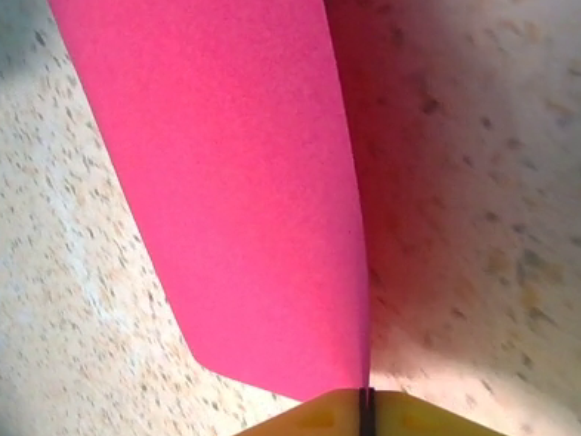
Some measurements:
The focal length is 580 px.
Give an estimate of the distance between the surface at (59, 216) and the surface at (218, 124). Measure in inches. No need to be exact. approximately 4 inches
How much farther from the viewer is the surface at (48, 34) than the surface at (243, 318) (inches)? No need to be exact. approximately 1 inch
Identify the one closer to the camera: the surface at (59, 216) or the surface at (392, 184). the surface at (392, 184)
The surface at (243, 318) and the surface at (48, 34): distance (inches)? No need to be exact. approximately 4 inches
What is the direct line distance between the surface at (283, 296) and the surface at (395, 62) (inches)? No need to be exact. approximately 2 inches
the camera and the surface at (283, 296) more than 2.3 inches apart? yes
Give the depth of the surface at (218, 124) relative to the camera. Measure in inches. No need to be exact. approximately 5 inches
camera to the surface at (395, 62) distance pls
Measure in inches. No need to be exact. approximately 3 inches
